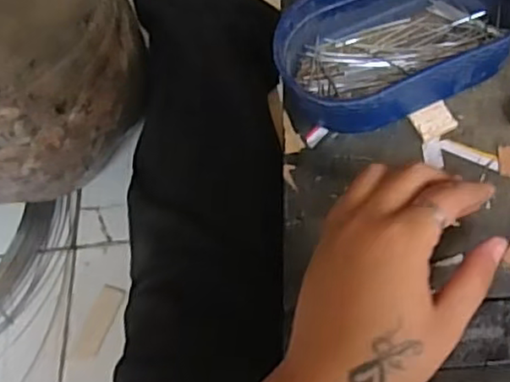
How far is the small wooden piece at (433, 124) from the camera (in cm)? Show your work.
Edge pixels: (416, 131), (450, 111)
Physical size ≈ 2.4 cm
Size in the image = √((450 − 416)² + (131 − 111)²) = 39 px
Focal length ≈ 630 px
Distance = focal length × physical size / size in the image = 630 × 2.4 / 39 = 38.8 cm
